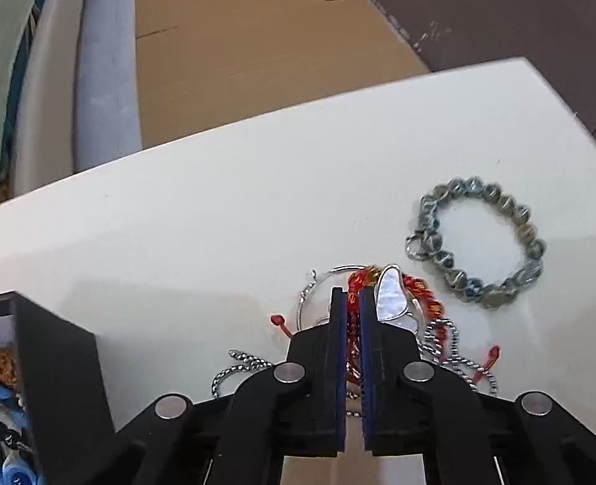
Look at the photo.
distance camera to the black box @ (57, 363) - 4in
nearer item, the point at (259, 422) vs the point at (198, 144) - The point at (259, 422)
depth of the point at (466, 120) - 8in
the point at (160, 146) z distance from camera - 7in
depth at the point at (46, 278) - 6in
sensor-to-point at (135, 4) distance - 36in
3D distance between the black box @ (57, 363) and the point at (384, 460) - 5in
